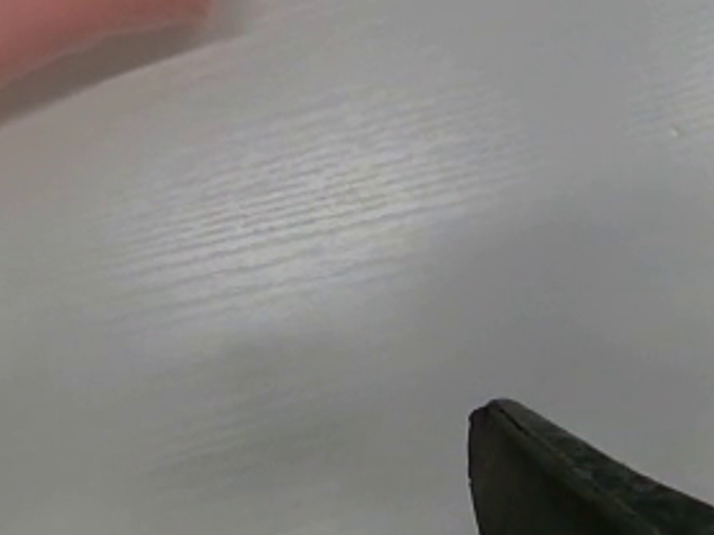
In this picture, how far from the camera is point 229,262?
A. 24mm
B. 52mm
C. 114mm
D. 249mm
D.
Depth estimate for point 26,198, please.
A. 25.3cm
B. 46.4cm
A.
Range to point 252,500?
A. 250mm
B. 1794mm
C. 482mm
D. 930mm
A.
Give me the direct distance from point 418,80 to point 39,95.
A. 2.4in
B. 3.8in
B.
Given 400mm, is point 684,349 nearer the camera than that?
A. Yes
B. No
A.
